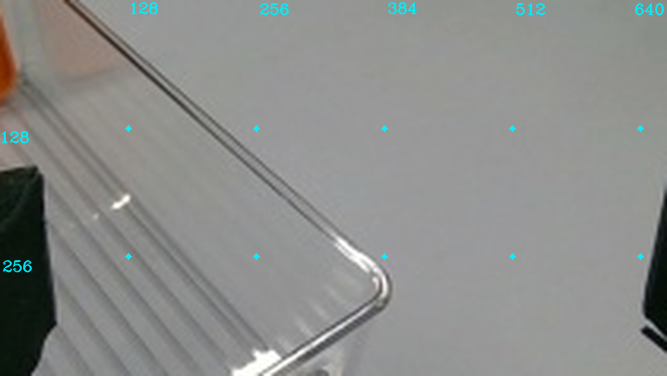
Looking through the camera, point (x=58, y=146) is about 31 cm away.
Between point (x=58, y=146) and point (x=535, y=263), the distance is 22 cm.
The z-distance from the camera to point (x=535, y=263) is 30 cm.
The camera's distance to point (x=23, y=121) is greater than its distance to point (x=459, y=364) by 6 cm.
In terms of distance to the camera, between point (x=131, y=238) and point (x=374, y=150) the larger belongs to point (x=374, y=150).
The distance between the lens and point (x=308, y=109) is 36 cm.
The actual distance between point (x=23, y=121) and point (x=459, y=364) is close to 22 cm.
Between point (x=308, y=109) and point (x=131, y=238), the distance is 12 cm.
